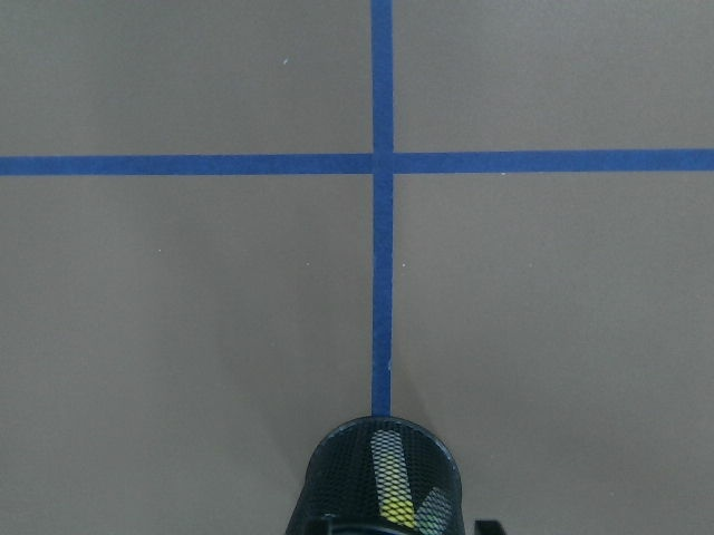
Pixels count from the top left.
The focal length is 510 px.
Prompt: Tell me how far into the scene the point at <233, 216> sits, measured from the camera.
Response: 265 millimetres

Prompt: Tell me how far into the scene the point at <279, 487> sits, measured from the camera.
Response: 282 millimetres

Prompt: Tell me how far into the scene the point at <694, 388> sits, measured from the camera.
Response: 250 millimetres

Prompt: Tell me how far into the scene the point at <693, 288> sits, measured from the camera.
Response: 243 millimetres

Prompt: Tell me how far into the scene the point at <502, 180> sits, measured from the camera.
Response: 247 millimetres

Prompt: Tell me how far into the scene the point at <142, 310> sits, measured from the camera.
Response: 278 millimetres

